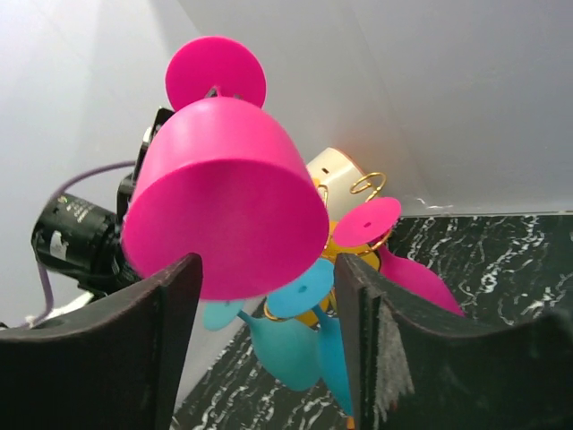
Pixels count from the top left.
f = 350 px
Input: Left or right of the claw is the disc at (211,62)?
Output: left
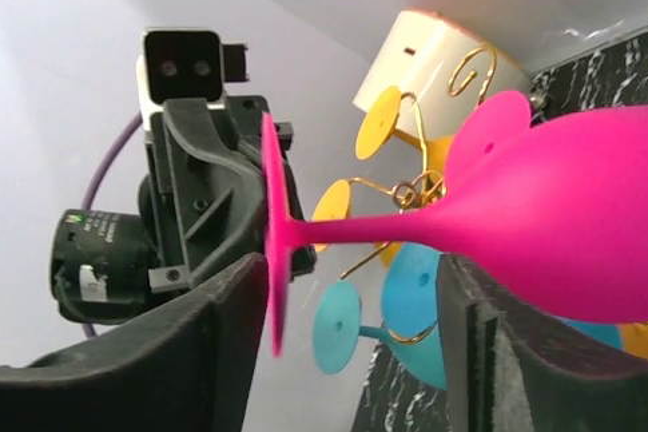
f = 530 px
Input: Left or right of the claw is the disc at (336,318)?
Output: left
